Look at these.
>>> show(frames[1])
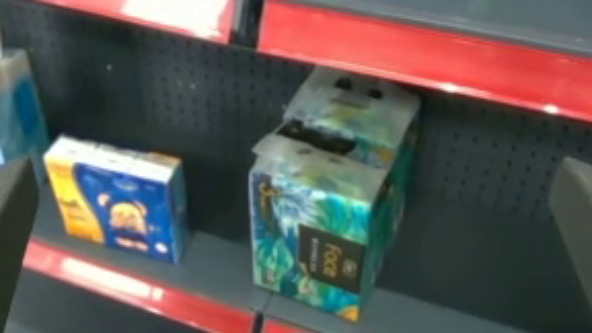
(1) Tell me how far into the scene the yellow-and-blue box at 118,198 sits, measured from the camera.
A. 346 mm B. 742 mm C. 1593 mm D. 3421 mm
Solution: B. 742 mm
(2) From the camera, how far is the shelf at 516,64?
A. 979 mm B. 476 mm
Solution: B. 476 mm
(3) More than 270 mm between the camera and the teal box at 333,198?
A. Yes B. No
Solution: A. Yes
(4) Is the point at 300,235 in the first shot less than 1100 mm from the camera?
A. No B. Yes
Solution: B. Yes
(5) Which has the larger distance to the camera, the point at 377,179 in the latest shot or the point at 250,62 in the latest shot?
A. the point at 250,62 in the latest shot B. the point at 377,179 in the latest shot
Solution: A. the point at 250,62 in the latest shot
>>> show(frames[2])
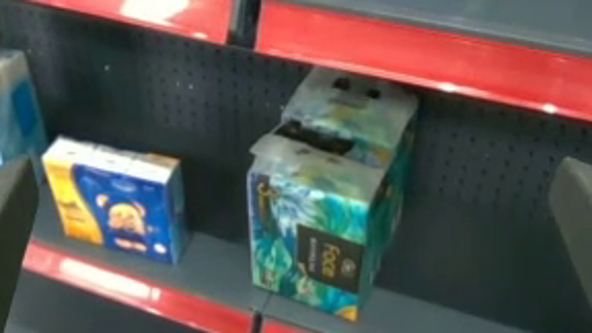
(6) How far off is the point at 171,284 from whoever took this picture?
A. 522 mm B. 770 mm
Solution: B. 770 mm
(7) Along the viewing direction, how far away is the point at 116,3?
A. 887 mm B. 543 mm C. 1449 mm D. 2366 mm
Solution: B. 543 mm
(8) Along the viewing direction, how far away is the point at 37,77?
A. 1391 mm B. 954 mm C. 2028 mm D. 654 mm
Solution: B. 954 mm
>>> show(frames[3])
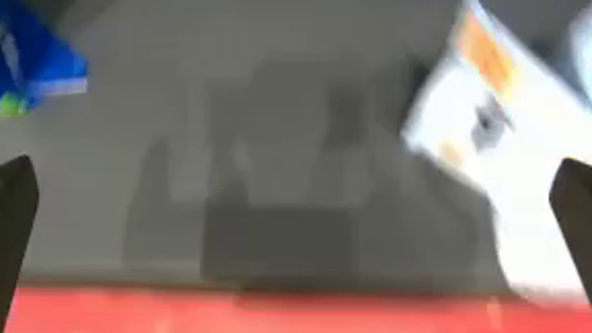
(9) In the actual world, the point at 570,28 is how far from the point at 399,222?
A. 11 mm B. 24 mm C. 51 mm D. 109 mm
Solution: D. 109 mm
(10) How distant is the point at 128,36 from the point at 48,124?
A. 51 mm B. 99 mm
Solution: A. 51 mm
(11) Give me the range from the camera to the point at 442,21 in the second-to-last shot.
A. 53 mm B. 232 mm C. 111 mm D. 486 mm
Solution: D. 486 mm
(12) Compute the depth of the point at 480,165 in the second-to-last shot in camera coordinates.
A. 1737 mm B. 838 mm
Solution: B. 838 mm
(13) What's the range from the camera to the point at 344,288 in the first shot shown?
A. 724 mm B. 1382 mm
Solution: A. 724 mm
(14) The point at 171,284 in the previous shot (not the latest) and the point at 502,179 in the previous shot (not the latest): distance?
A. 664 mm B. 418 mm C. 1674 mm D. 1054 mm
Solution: B. 418 mm
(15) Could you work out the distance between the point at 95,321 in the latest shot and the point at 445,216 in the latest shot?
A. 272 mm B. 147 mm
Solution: B. 147 mm
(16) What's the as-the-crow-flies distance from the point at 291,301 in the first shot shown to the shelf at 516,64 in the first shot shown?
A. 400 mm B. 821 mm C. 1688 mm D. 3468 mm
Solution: A. 400 mm
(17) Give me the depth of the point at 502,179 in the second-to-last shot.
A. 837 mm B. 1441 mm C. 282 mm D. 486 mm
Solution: A. 837 mm
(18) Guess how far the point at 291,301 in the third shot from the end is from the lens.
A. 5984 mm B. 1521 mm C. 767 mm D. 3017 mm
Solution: C. 767 mm
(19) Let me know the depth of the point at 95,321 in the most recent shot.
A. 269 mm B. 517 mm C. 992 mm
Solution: A. 269 mm
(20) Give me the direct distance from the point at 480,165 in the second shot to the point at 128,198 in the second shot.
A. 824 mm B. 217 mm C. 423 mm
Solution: C. 423 mm
